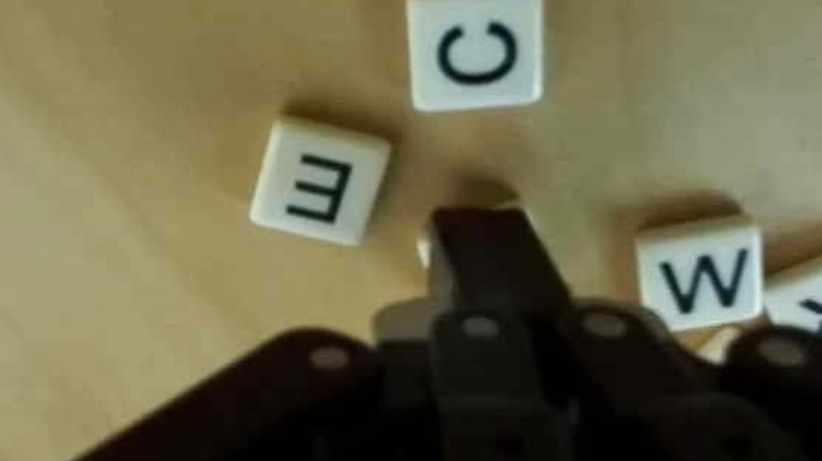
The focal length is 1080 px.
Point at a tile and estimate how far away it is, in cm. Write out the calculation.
Pixel: (478, 24)
Edges: (410, 50), (541, 42)
Apparent size = √((541 - 410)² + (50 - 42)²) = 131 px
Actual size ≈ 1.9 cm
Distance = focal length · actual size / apparent size = 1080 · 1.9 / 131 = 15.7 cm
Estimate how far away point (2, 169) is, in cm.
17.2
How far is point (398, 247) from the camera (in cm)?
17.6
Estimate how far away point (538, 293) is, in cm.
13.9
